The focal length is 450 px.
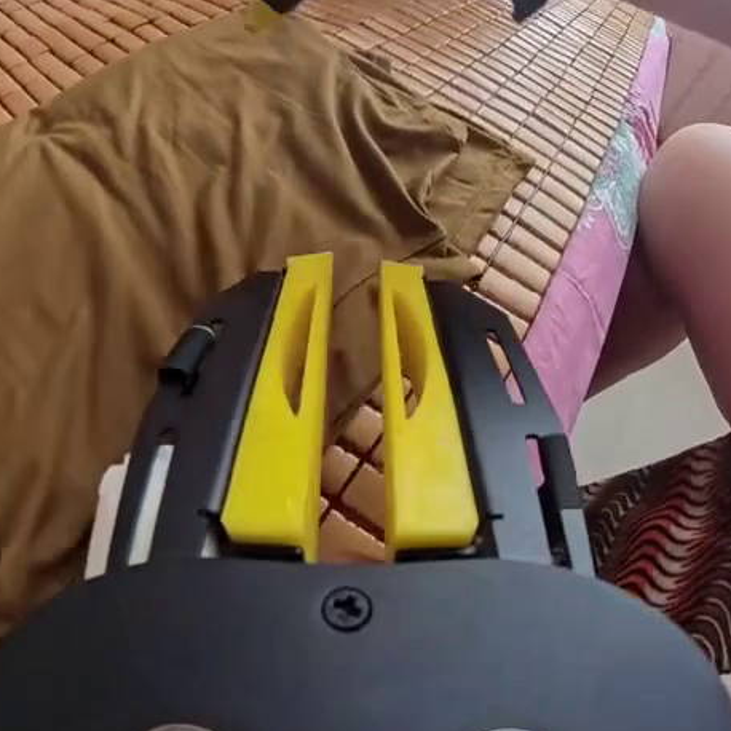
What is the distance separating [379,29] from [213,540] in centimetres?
45.7

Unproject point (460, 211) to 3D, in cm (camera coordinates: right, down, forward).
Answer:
(6.1, -9.6, 27.0)

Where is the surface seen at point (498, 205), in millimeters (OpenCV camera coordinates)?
(91, -105, 280)

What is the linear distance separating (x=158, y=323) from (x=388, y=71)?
28.4cm

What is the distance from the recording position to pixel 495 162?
29.8 centimetres

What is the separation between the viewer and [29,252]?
0.20m

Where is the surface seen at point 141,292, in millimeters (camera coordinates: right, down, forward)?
(-113, -32, 209)

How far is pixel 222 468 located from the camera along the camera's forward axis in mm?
73

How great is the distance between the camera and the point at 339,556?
18.5 centimetres

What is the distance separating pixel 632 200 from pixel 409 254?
0.881 ft

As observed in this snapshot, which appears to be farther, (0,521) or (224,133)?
(224,133)

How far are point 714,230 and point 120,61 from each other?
0.50m

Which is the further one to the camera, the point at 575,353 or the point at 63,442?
the point at 575,353

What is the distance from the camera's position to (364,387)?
215mm

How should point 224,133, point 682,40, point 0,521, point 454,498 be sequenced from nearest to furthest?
point 454,498 < point 0,521 < point 224,133 < point 682,40

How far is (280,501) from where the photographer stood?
0.07 meters

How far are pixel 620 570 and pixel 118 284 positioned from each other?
1.286 feet

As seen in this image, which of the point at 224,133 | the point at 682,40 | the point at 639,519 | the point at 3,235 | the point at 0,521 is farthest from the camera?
the point at 682,40

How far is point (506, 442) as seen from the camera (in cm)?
7.8

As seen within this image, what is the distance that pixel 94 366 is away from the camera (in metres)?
0.19

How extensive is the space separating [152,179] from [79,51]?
199 mm

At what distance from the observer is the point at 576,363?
0.27 metres

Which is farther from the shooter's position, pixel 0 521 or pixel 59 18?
pixel 59 18
